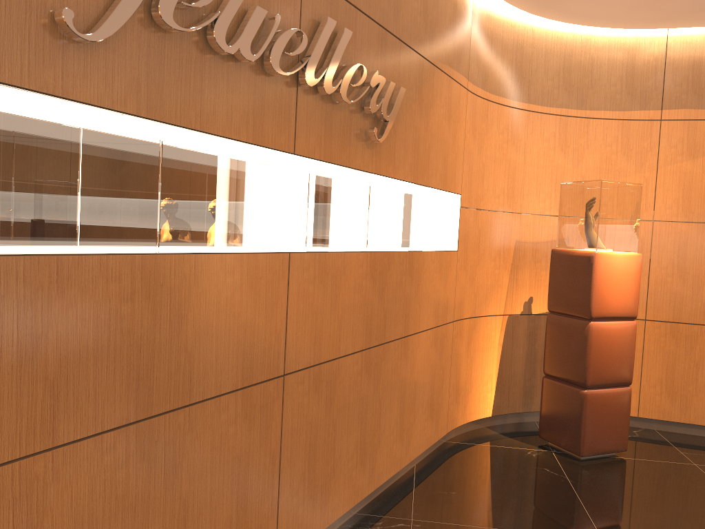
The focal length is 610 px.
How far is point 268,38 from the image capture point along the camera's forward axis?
2.22 metres

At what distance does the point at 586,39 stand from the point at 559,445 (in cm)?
328

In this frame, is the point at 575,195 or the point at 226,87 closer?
the point at 226,87

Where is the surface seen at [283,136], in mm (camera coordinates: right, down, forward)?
(-275, -511, 2428)

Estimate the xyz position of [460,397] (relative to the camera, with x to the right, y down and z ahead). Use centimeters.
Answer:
(83, 101, 466)

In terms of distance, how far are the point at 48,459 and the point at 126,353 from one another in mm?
347

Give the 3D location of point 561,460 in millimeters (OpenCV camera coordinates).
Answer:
(1489, 1396, 4350)

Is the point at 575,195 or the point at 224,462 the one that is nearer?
the point at 224,462

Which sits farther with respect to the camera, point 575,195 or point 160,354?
point 575,195

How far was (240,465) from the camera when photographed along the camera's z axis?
234 centimetres

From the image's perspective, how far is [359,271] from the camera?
3080 mm

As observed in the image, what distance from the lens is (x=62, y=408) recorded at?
64.3 inches

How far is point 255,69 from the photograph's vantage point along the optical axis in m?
2.25

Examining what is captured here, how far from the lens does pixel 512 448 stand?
4.55 meters

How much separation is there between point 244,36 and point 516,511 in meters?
2.91

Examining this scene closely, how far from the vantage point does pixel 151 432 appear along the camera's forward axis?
1.92 m

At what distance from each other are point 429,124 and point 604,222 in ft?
4.96

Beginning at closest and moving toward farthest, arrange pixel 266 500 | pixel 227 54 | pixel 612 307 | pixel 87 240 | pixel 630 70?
pixel 87 240, pixel 227 54, pixel 266 500, pixel 612 307, pixel 630 70

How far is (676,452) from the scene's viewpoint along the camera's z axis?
15.2 ft

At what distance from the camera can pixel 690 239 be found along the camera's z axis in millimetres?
5008

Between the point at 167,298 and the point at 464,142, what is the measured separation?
296 centimetres

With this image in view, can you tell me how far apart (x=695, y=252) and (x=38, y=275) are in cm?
500

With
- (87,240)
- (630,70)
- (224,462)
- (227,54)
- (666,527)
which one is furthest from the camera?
(630,70)
